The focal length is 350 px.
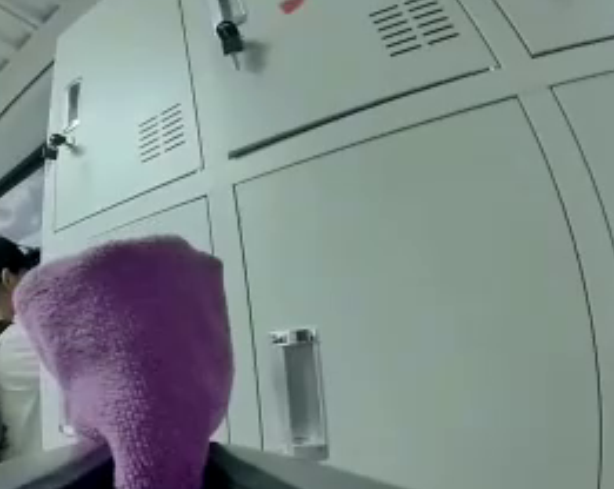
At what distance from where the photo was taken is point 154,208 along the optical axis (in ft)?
1.229

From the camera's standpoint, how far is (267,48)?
37.2 centimetres

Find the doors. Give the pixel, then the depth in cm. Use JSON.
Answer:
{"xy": [481, 285], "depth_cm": 27.6}

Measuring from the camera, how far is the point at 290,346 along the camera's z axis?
301 millimetres

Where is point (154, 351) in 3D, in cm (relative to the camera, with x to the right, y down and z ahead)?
(-3.7, 2.7, 8.2)

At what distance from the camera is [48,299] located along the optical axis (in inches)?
2.98

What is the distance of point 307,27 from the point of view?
14.34 inches

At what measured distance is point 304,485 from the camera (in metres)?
0.074

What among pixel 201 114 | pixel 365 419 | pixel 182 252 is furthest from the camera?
pixel 201 114

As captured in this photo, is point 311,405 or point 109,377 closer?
point 109,377

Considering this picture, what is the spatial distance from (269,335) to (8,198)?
8.770 ft

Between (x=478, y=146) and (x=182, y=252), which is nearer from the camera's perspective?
(x=182, y=252)

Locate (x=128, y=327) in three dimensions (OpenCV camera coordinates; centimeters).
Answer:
(-4.4, 2.1, 8.1)

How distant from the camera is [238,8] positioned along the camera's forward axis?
398 millimetres

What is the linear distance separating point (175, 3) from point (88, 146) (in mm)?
250

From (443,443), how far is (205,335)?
0.241 metres

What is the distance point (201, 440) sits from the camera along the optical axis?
8.1cm

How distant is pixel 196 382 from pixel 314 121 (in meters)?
0.297
